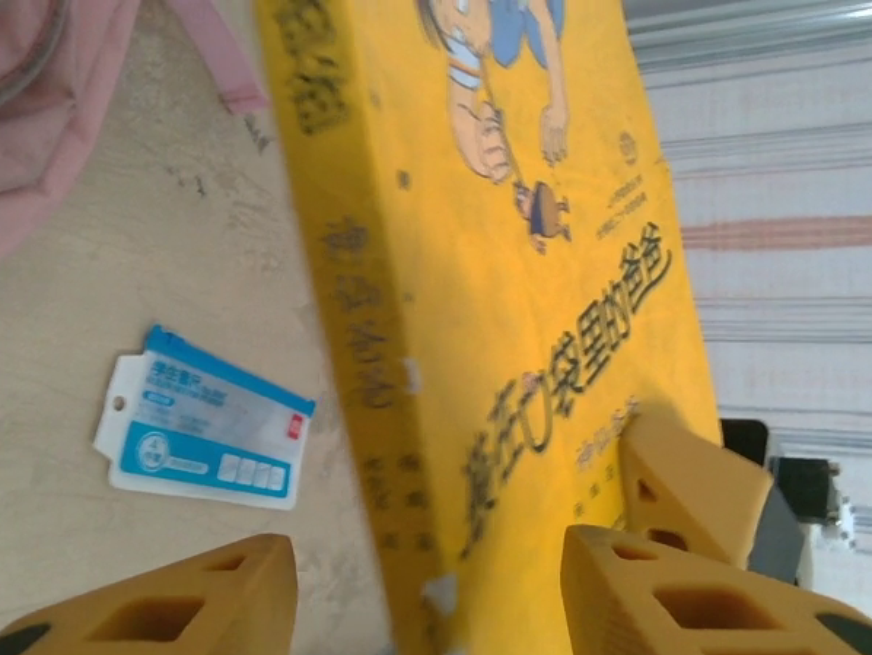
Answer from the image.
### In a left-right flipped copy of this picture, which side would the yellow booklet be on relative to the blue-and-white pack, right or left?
left

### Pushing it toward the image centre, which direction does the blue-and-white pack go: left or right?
right

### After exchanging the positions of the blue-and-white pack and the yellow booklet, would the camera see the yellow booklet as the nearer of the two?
no

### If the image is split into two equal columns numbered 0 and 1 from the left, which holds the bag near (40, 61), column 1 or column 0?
column 0

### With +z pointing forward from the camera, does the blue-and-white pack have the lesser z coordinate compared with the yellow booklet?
no

